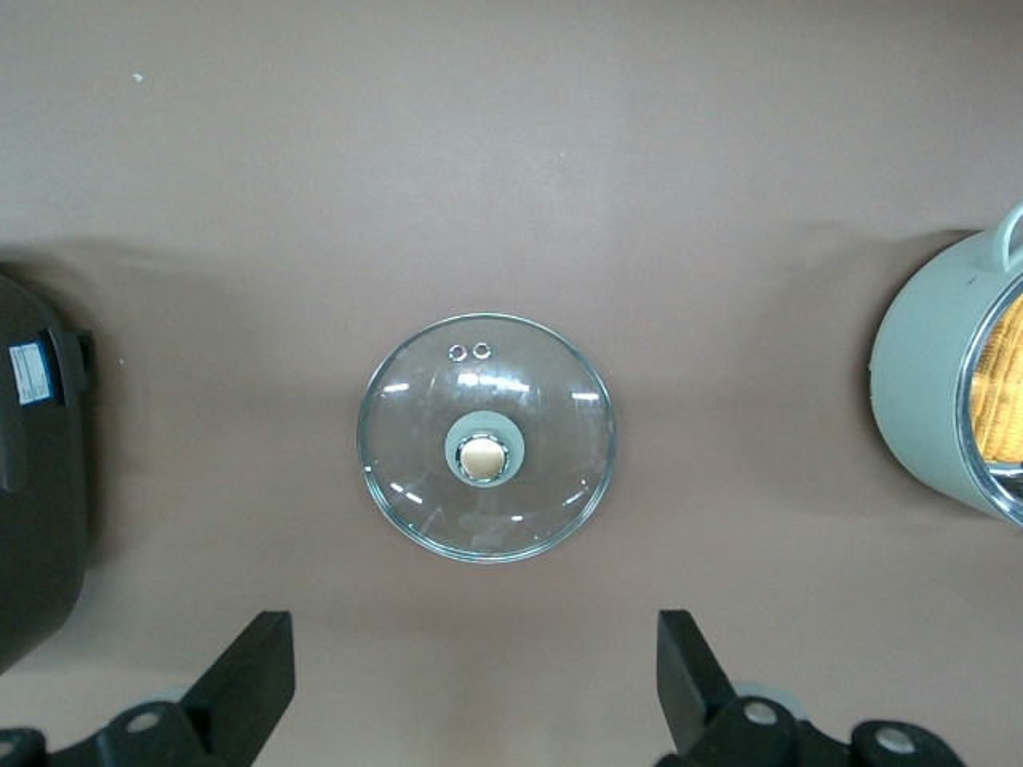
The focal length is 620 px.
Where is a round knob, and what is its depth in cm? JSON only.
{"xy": [481, 456], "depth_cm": 53.8}
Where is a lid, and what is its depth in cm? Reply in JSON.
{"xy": [488, 419], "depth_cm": 56.2}
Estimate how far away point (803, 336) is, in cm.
56.5
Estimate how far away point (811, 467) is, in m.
0.590
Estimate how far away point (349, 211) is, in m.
0.543
